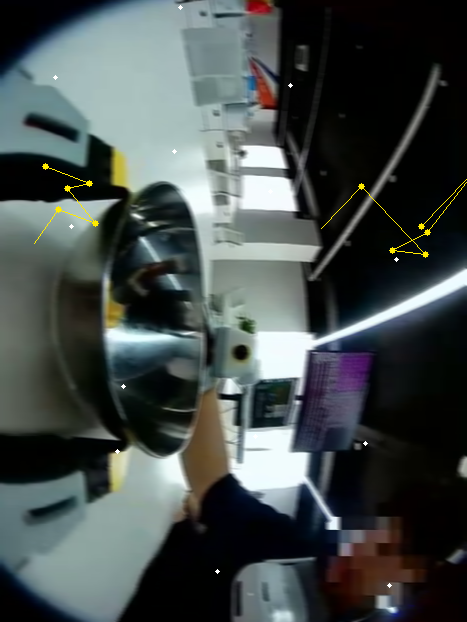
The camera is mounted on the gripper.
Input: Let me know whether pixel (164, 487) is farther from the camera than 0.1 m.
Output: Yes
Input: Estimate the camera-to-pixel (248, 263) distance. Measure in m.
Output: 5.04 m
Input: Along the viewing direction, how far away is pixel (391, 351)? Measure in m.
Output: 2.32 m
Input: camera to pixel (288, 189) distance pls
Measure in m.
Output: 5.04 m
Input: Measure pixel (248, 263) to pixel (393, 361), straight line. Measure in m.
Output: 3.78 m
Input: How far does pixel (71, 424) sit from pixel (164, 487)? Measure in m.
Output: 0.31 m
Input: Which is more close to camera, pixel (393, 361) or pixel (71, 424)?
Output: Pixel (71, 424)
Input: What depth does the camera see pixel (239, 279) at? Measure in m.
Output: 4.99 m
